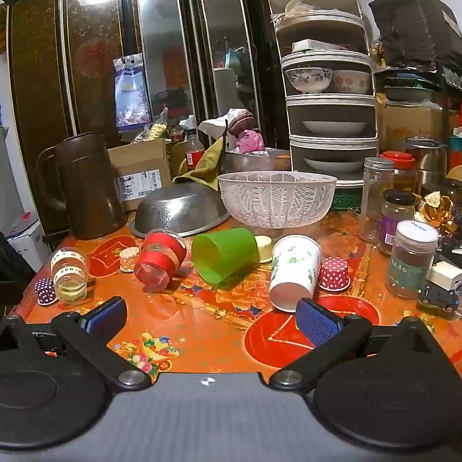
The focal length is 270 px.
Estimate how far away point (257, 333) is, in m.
0.286
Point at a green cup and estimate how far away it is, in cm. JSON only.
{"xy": [219, 254], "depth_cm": 34.9}
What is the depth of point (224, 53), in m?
1.055
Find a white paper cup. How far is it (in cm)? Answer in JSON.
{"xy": [297, 256], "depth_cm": 30.5}
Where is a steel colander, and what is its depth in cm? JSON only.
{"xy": [192, 208], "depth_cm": 57.2}
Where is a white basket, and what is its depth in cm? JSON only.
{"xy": [267, 199], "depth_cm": 44.1}
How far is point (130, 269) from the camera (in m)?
0.444
